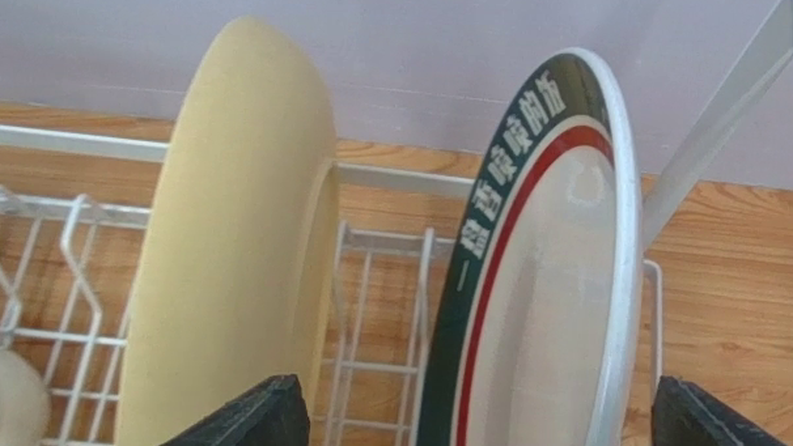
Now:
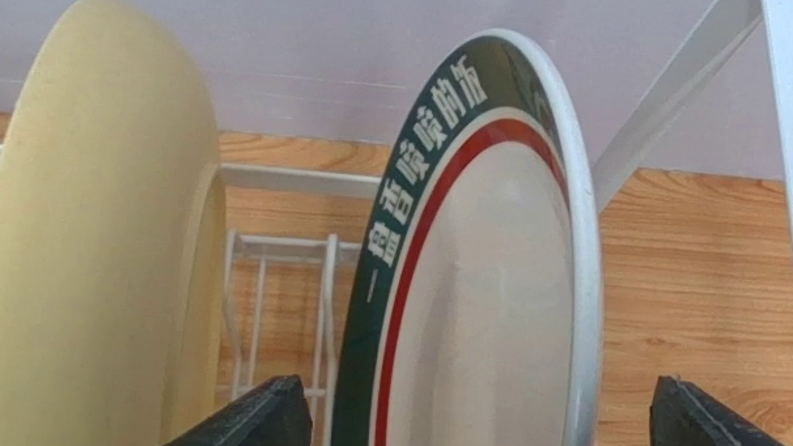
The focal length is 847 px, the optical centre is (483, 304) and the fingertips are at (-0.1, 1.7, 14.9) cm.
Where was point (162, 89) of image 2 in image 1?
[293, 97]
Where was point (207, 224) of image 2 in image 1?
[321, 213]
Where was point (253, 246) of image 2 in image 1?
[360, 238]
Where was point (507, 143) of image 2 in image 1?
[582, 148]
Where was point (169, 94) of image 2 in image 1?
[298, 102]
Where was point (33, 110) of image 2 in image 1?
[194, 108]
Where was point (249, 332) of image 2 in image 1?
[353, 318]
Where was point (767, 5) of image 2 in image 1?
out of view
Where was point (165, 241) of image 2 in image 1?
[286, 229]
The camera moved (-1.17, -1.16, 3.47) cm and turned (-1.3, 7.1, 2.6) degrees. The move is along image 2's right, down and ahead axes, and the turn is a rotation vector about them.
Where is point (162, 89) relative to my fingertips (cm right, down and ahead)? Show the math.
Same point in image 1: (293, 97)
Lens distortion: small
Corrected for the turn = (293, 97) rotated by (1.3, -7.1, -2.6) degrees = (167, 80)
Disparity in y = 80 - 89 = -9 px, too small to triangulate
Depth by eye ≈ 18.3 cm
Right of the camera = (x - centre x) · depth / focal length = (162 - 483) · 18.3 / 847 = -6.9 cm
Down from the camera = (y - centre y) · depth / focal length = (89 - 304) · 18.3 / 847 = -4.6 cm
Offset = (right, down, depth) - fingertips = (-6.9, -4.6, 18.3) - (-0.1, 1.7, 14.9) = (-6.8, -6.3, 3.4) cm
Would closing now pinch that exact spot? no
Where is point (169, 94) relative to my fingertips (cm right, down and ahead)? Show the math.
Same point in image 1: (298, 102)
Lens distortion: small
Corrected for the turn = (298, 102) rotated by (1.3, -7.1, -2.6) degrees = (173, 85)
Disparity in y = 85 - 94 = -9 px, too small to triangulate
Depth by eye ≈ 18.5 cm
Right of the camera = (x - centre x) · depth / focal length = (169 - 483) · 18.5 / 847 = -6.9 cm
Down from the camera = (y - centre y) · depth / focal length = (94 - 304) · 18.5 / 847 = -4.6 cm
Offset = (right, down, depth) - fingertips = (-6.9, -4.6, 18.5) - (-0.1, 1.7, 14.9) = (-6.8, -6.3, 3.6) cm
Would closing now pinch that exact spot? no
